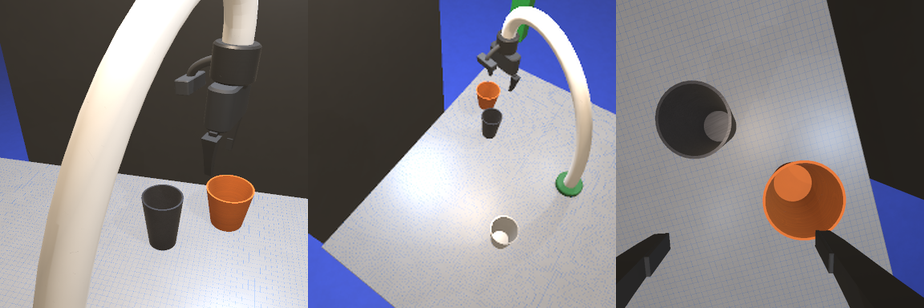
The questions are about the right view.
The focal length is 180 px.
**Question:** What's the length of the vector from the cup @ (694, 119) to the surface at (754, 187)? (Unit: millimeters) Leave out the unit.
**Answer:** 134

**Question:** Please verify whether the lens is less than 500 mm from the cup @ (694, 119). Reply YES or NO.
**Answer:** YES

**Question:** Estimate the distance from the camera to the surface at (809, 145). (Unit: millimeters) Leave out the unit.
**Answer:** 283

